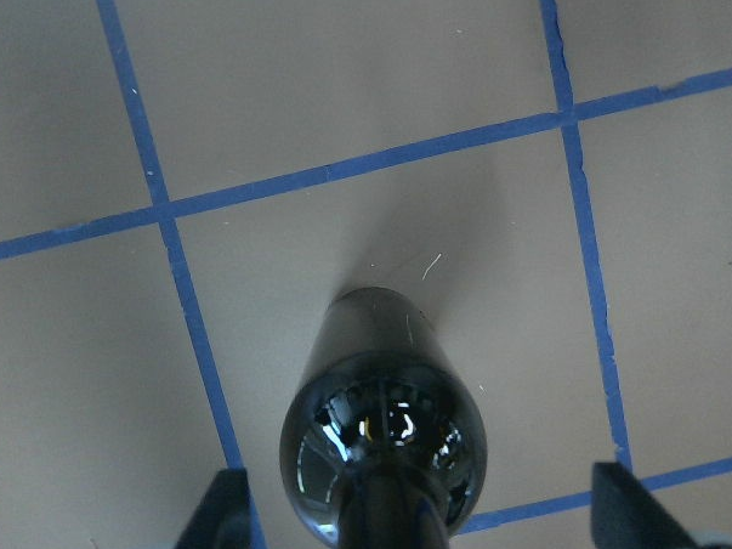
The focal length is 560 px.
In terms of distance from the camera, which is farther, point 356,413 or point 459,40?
point 459,40

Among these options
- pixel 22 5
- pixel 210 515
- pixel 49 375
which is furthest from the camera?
pixel 49 375

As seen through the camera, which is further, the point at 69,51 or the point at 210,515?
the point at 69,51

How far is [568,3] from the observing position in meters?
0.31

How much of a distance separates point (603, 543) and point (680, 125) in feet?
0.88

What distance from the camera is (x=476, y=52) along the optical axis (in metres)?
0.31

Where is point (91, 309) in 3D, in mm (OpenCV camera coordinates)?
(-164, 21, 340)

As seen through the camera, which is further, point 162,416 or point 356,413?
point 162,416

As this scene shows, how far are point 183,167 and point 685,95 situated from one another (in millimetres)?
292

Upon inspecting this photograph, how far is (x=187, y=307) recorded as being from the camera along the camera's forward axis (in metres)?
0.34

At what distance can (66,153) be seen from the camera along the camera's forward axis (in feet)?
1.06

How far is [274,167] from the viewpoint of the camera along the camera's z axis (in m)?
0.33

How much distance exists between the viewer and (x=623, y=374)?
34.4 centimetres

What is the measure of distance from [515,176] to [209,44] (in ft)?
0.62

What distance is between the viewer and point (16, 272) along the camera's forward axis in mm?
336

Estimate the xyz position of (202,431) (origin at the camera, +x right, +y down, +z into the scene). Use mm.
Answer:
(-102, 98, 353)

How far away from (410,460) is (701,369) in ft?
0.86

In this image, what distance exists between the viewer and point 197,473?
0.36 m

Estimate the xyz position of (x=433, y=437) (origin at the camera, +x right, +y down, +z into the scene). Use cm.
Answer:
(2.1, 5.2, 17.7)

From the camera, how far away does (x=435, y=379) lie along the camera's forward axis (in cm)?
18.9

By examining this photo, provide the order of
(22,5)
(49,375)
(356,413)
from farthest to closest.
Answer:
(49,375) > (22,5) > (356,413)

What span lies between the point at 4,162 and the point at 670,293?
401 mm

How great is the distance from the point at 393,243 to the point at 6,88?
237 mm
